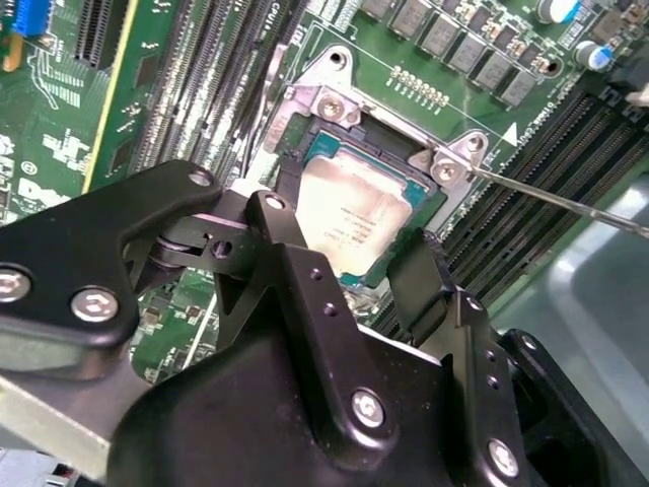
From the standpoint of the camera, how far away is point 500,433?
0.242ft

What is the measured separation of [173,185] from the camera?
0.320ft

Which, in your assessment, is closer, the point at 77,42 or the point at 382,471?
the point at 382,471

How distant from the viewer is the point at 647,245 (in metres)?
0.141

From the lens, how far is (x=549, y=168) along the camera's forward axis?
14.3 cm

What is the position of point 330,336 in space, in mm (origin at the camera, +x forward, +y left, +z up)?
(71, -1, -17)

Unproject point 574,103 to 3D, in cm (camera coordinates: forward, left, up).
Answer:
(13.2, -8.4, 4.6)

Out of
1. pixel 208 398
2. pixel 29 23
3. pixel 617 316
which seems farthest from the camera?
pixel 617 316

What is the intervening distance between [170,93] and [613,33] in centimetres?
14.0

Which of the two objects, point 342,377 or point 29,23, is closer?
point 342,377

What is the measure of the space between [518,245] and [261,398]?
0.137 meters

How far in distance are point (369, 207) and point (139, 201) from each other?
8.2 centimetres

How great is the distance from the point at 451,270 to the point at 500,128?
0.061 meters

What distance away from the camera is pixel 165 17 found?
0.111 meters

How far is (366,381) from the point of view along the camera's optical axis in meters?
0.067

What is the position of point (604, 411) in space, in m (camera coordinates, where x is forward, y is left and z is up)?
(0.128, -0.091, -0.055)

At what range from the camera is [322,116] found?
13.2 cm

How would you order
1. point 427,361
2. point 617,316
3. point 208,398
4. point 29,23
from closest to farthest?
point 208,398
point 427,361
point 29,23
point 617,316

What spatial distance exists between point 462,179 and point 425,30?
0.053 metres

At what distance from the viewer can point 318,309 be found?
0.249 ft

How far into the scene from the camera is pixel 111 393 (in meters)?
0.061
